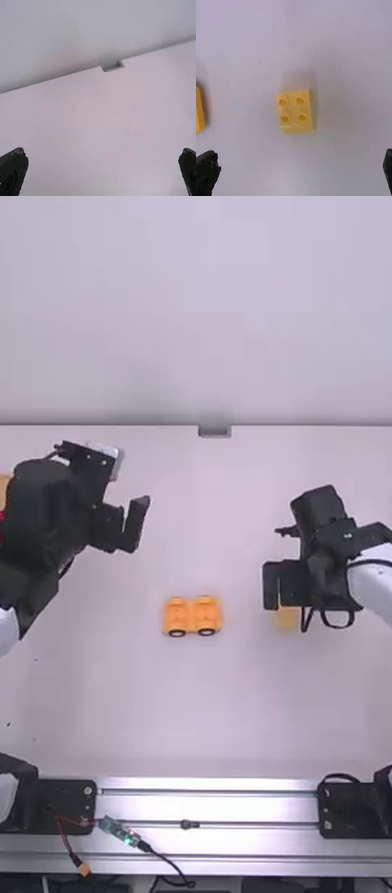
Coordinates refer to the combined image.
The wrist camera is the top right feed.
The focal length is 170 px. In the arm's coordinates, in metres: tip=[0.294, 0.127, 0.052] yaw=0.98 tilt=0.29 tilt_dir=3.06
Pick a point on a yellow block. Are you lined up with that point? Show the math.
Yellow block: pixel (296, 112)
Where the gripper would land: (311, 120)
Gap right in the image ~ -0.014 m
Gap up in the image ~ 0.008 m
Image right, in the arm's axes = (cos(yaw), sin(yaw)) = (cos(0.98), sin(0.98)) = (0.557, 0.830)
Image up, in the arm's axes = (-sin(yaw), cos(yaw)) = (-0.830, 0.557)
Move = gap right * image right + gap up * image up = -0.014 * (0.557, 0.830) + 0.008 * (-0.830, 0.557) = (-0.014, -0.007) m
Target = tip + move = (0.294, 0.127) + (-0.014, -0.007) = (0.280, 0.120) m
Length of the move = sqrt((-0.014)**2 + (-0.007)**2) = 0.016 m
Lined up (within 0.02 m)? 0.016 < 0.02, so yes
